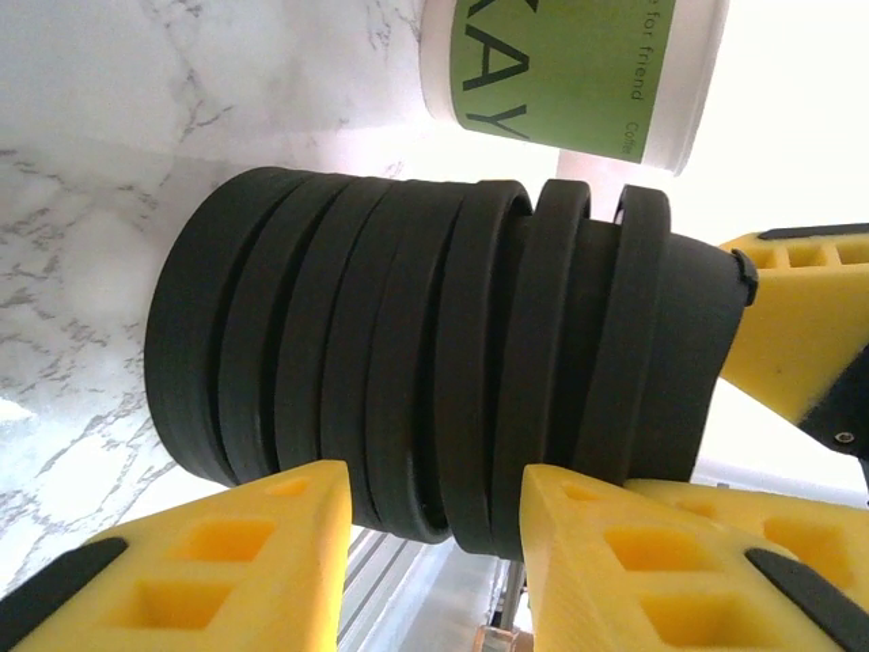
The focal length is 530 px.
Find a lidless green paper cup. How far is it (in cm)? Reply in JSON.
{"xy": [599, 78], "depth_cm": 19.1}
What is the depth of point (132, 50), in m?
0.098
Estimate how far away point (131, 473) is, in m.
0.116
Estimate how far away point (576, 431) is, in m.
0.092
